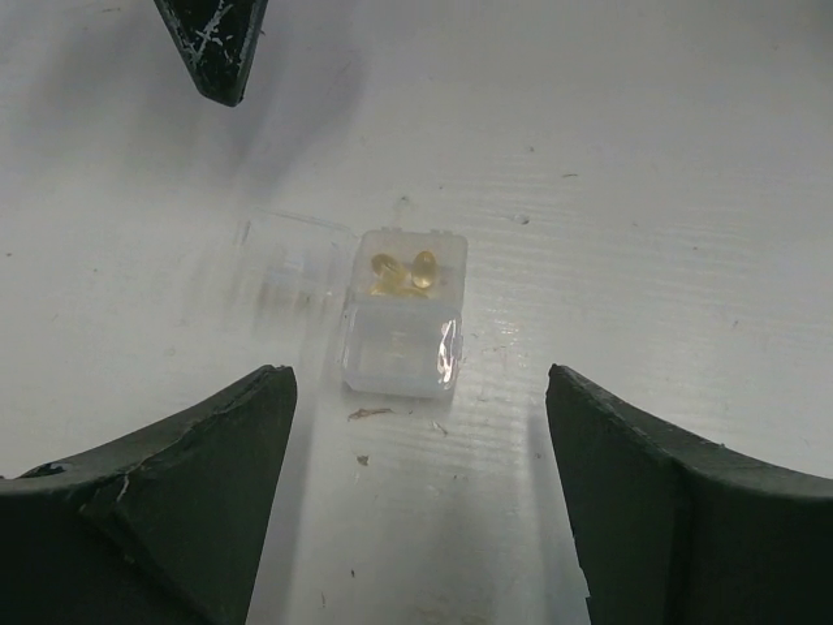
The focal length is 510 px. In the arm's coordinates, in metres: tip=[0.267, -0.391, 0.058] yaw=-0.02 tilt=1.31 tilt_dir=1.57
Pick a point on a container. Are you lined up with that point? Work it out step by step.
Container: at (404, 326)
Where the gripper would land if lowered straight down: (425, 410)
Offset right in the picture ≈ -0.009 m
Offset up in the picture ≈ 0.032 m
Picture right, in the arm's axes = (cos(yaw), sin(yaw)) = (cos(-0.02), sin(-0.02)) = (1.000, -0.020)
Picture up, in the arm's axes = (-sin(yaw), cos(yaw)) = (0.020, 1.000)
Move = offset right × picture right + offset up × picture up = -0.009 × (1.000, -0.020) + 0.032 × (0.020, 1.000) = (-0.008, 0.032) m
Target = tip + move = (0.267, -0.391) + (-0.008, 0.032) = (0.259, -0.359) m
Distance to move = √((-0.008)² + 0.032²) = 0.033 m
Lined up (within 0.02 m)? 0.033 ≥ 0.02, so no
